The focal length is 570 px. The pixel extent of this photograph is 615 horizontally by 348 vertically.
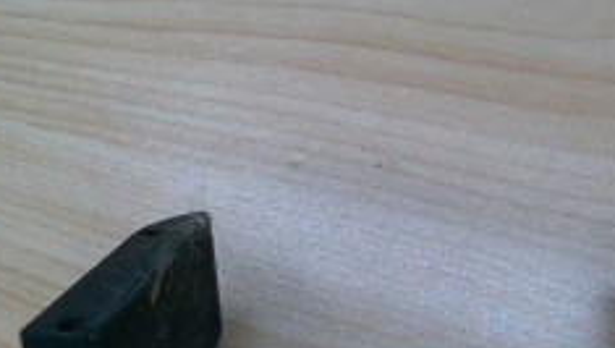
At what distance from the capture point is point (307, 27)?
0.142 m

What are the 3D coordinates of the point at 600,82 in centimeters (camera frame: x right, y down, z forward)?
(6.7, -2.1, 12.3)

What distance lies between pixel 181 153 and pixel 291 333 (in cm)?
4.7

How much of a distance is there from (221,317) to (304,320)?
0.049ft

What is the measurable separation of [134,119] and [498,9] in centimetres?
8.9

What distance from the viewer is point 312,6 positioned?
14.5cm

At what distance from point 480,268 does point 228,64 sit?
0.243ft

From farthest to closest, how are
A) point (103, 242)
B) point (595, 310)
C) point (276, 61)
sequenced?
point (276, 61) → point (103, 242) → point (595, 310)

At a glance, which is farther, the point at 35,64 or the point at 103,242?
the point at 35,64

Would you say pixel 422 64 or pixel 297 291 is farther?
pixel 422 64

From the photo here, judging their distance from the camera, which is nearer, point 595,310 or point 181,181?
point 595,310

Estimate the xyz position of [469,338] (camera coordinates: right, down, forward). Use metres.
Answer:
(0.029, 0.029, 0.096)

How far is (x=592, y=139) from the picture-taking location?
0.378 feet

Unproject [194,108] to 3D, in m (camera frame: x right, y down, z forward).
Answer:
(-0.024, -0.014, 0.132)

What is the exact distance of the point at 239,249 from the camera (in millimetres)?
111

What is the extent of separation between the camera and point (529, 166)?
114 mm

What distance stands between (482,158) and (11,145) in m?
0.100

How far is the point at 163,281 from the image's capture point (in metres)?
0.074

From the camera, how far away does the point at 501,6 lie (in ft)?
0.457

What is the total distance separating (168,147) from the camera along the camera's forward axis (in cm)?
12.7

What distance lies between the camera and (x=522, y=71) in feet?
0.418

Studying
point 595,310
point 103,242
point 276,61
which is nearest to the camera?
point 595,310

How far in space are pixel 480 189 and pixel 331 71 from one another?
4.4cm
